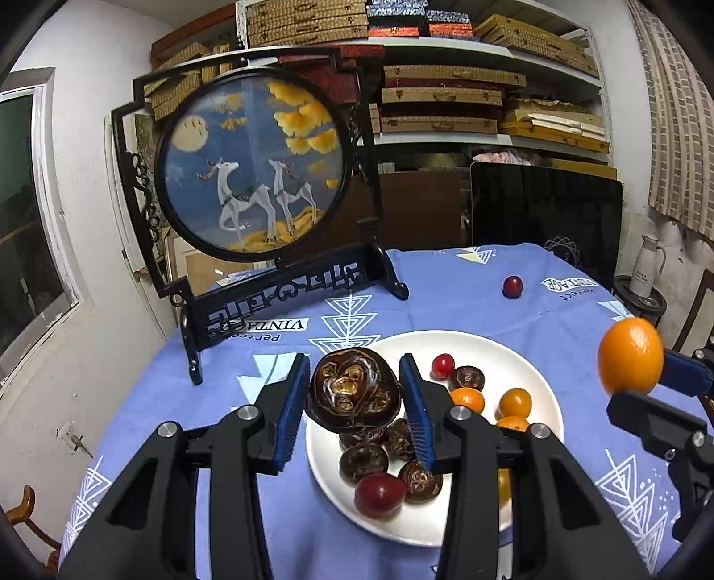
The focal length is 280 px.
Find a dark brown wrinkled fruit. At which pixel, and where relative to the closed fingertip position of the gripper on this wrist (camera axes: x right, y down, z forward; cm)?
(353, 391), offset (0.0, 0.4, -2.6)

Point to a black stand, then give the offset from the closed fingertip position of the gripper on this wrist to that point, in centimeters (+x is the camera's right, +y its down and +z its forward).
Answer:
(255, 179), offset (-14.3, -20.2, 22.8)

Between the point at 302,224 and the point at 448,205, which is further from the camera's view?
the point at 448,205

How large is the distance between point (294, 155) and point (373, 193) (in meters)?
0.158

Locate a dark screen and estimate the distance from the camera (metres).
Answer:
[545, 214], 0.985 metres

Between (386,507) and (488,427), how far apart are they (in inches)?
5.73

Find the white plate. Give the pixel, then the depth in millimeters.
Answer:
(540, 382), 238 millimeters

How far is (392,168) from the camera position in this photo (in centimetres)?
111.2

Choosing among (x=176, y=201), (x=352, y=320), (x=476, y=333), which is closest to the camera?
(x=176, y=201)

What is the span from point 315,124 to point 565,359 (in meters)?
0.502

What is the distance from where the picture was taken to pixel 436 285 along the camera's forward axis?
513 millimetres

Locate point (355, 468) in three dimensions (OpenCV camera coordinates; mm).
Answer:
(2, 145, 194)

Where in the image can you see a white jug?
(647, 266)

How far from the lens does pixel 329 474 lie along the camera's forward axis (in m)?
0.196

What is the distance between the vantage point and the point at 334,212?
1.431 ft

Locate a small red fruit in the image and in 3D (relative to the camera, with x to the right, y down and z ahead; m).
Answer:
[512,286], at (0.282, -0.013, 0.428)

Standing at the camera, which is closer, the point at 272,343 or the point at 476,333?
the point at 476,333

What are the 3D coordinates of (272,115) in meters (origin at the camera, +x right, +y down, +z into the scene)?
(-0.118, -0.261, 0.329)

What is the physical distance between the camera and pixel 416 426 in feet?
0.279

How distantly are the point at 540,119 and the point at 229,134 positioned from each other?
1.285m

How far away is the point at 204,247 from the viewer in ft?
1.170

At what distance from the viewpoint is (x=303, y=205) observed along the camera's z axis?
0.410 metres

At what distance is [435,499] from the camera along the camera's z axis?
0.179m
